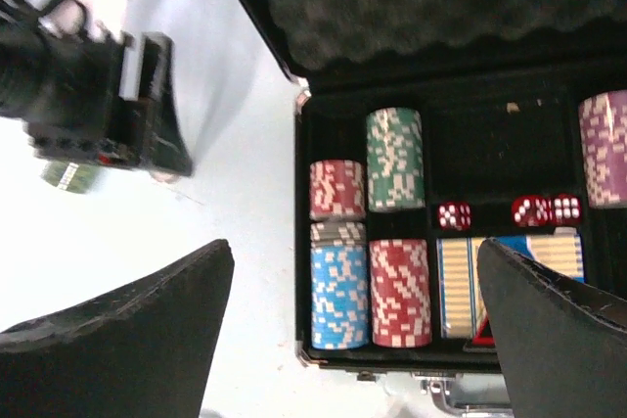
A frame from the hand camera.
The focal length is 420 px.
The card deck at 460,289 lies to the gripper's right.
As far as I can tell, the card deck at 460,289 is 28.1 cm from the camera.
